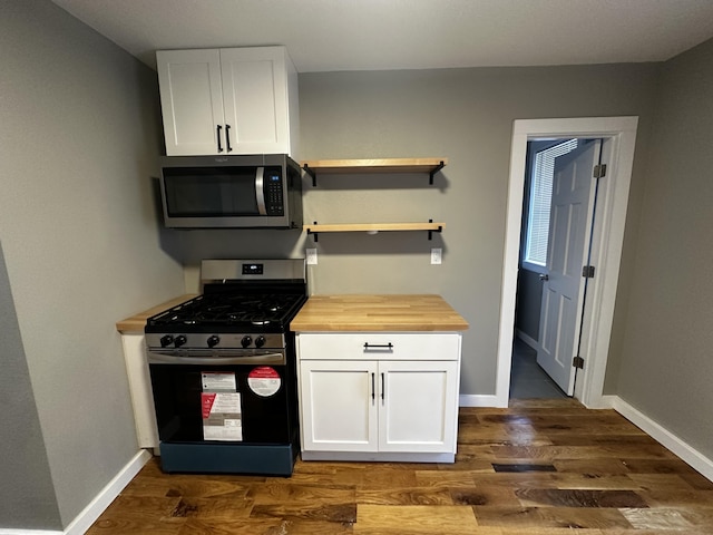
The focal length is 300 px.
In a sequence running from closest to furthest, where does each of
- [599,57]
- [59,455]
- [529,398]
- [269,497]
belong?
[59,455] → [269,497] → [599,57] → [529,398]

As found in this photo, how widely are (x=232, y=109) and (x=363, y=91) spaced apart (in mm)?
856

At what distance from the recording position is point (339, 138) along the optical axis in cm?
207

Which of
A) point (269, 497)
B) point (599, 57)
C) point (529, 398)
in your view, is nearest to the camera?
point (269, 497)

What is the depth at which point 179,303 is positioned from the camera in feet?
6.50

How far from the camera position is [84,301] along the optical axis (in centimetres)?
145

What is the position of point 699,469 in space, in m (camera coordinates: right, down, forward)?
(1.95, 1.15, 1.72)

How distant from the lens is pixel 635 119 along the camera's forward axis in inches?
77.9

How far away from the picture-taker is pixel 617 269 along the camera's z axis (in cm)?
213

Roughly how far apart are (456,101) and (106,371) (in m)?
2.61

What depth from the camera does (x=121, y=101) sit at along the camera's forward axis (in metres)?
1.70

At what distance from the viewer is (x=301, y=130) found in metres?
2.07

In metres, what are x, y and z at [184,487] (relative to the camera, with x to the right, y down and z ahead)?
(-0.94, 1.21, 1.66)

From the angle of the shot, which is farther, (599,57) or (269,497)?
(599,57)

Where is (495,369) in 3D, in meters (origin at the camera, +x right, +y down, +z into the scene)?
(1.05, 0.77, 2.29)

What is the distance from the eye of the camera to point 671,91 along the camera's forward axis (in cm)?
188

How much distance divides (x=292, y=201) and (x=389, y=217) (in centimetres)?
70

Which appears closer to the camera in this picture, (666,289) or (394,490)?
(394,490)

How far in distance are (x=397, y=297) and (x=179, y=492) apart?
5.51 feet

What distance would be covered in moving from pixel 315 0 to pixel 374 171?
94 centimetres

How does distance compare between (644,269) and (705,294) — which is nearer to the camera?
(705,294)

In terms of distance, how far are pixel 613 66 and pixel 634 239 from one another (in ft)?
3.76

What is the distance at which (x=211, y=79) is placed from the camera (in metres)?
1.74
